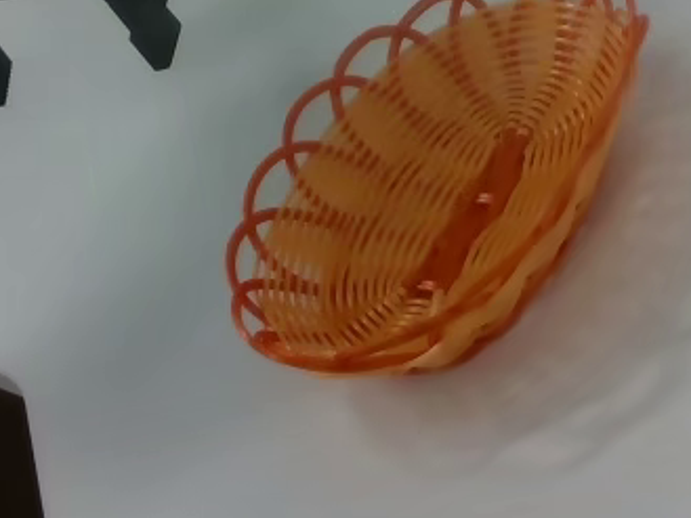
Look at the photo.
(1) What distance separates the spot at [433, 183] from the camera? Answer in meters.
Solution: About 0.445m.
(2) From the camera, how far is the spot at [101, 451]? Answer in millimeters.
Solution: About 439mm.
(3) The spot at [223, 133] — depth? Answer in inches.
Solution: About 21.4in.
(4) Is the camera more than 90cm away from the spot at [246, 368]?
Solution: No.
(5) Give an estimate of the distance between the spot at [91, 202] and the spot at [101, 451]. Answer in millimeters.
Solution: About 150mm.
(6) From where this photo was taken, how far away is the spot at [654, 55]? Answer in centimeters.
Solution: About 44.6cm.
